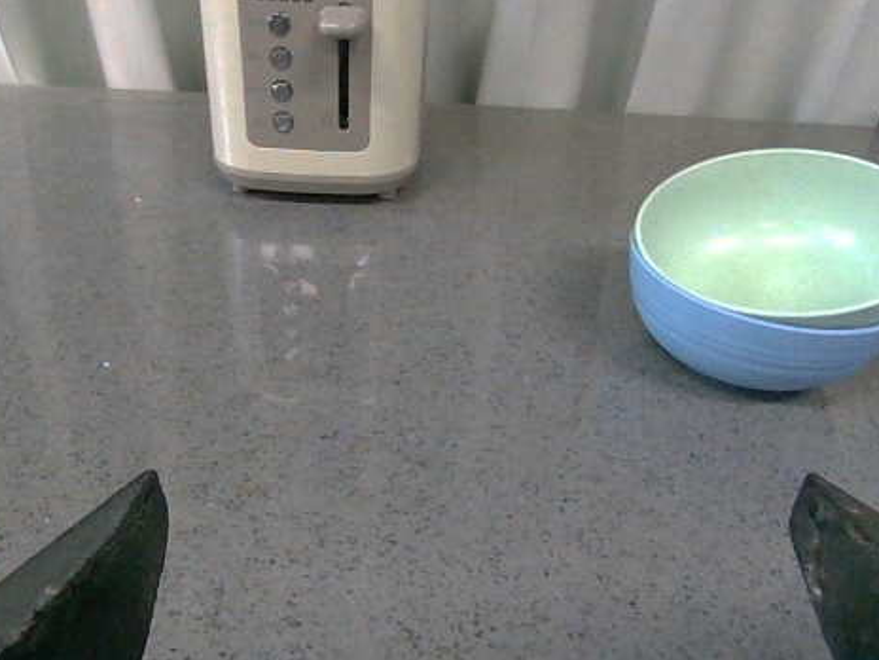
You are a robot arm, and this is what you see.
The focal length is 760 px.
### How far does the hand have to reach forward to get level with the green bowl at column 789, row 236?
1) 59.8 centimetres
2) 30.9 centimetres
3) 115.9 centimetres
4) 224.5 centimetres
2

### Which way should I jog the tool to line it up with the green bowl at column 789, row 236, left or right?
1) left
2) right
2

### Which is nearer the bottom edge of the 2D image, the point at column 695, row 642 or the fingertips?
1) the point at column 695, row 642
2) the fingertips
1

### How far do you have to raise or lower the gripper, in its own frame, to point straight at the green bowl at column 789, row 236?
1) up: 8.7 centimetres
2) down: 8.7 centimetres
2

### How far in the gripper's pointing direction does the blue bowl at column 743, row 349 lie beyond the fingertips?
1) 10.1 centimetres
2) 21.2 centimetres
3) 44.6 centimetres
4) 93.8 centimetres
2

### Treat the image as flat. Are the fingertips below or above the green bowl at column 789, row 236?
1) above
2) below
2

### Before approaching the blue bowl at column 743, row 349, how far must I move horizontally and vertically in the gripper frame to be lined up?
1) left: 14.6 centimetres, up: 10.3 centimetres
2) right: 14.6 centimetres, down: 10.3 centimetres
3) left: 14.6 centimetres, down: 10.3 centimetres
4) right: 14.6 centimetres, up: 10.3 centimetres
2

